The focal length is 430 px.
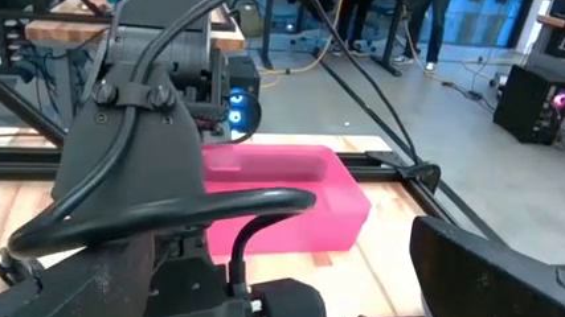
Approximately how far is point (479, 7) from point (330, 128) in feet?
10.403

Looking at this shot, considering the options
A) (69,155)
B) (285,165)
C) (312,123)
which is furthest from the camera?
(312,123)

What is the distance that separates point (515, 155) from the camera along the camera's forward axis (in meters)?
3.129

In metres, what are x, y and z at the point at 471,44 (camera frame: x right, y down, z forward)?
(2.259, -1.371, 5.336)

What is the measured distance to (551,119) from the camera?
128.48 inches

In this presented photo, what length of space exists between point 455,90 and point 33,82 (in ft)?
12.660

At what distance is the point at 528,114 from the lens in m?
3.307

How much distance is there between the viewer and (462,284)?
9.5cm

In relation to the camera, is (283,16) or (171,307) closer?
(171,307)

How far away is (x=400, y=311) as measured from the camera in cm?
48.6

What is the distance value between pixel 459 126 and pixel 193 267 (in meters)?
3.613

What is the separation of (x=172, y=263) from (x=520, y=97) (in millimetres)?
3697

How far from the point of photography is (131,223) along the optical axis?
3.68 inches

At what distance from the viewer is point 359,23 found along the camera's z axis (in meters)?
4.620

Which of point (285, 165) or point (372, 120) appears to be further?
point (372, 120)

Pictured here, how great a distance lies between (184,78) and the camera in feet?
0.842

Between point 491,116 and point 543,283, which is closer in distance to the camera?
point 543,283

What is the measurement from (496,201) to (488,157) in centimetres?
62.1

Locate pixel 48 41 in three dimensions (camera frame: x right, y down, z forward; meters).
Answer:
(-0.839, -0.420, 1.489)

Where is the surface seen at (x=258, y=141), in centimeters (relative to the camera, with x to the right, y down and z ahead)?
(-4.5, -3.0, 79.5)

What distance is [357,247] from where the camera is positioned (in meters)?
0.578

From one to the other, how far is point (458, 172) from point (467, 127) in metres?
0.897

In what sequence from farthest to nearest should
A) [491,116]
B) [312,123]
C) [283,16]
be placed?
1. [283,16]
2. [491,116]
3. [312,123]
